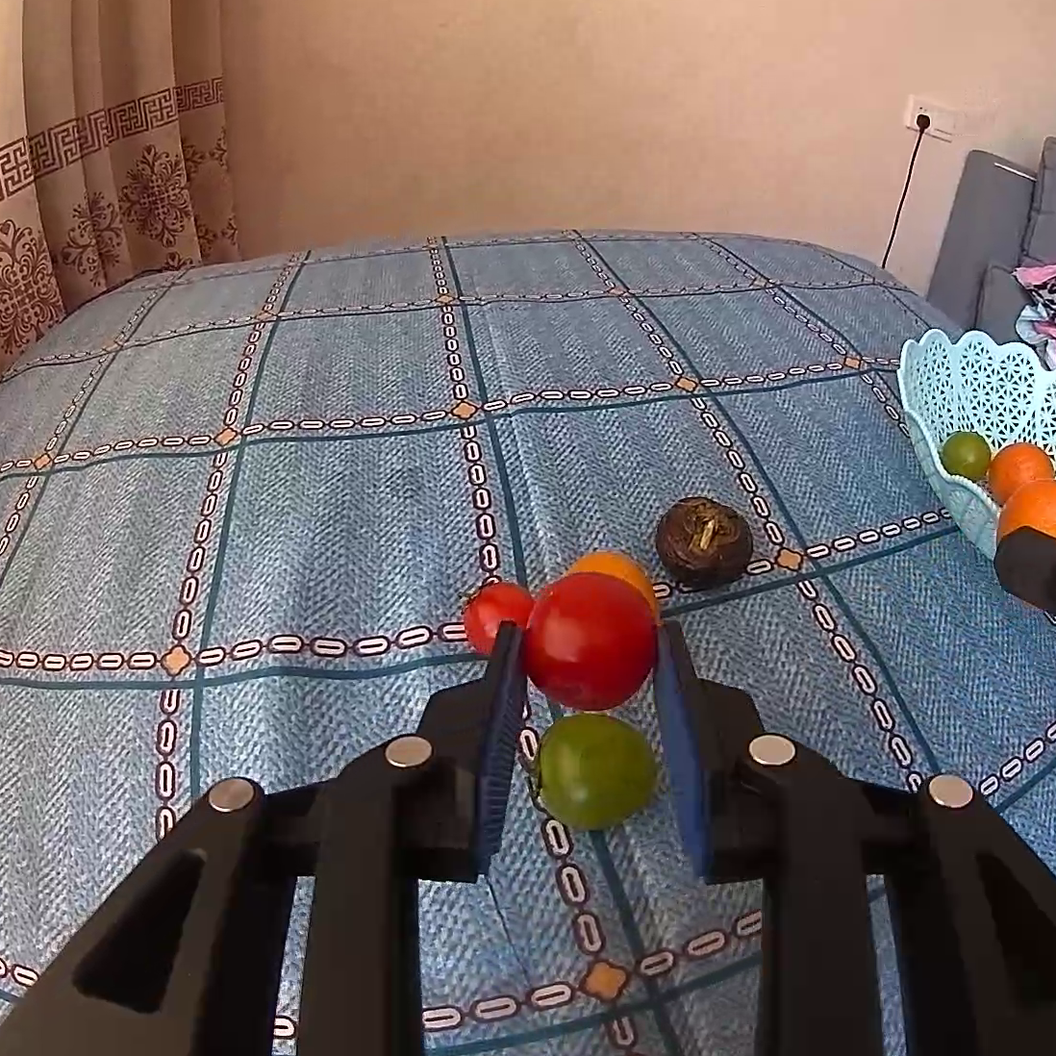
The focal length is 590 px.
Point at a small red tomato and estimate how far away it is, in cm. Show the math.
Position in the image: (589, 650)
Opposite edges: (577, 709), (605, 574)
Size in the image = sqrt((605 - 577)^2 + (709 - 574)^2) = 138 px
Physical size ≈ 2.8 cm
Distance = focal length * physical size / size in the image = 590 * 2.8 / 138 = 12.0 cm
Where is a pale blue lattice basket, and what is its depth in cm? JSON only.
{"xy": [978, 385], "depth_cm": 32.0}
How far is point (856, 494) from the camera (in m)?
0.28
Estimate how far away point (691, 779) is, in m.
0.08
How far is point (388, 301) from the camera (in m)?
0.38
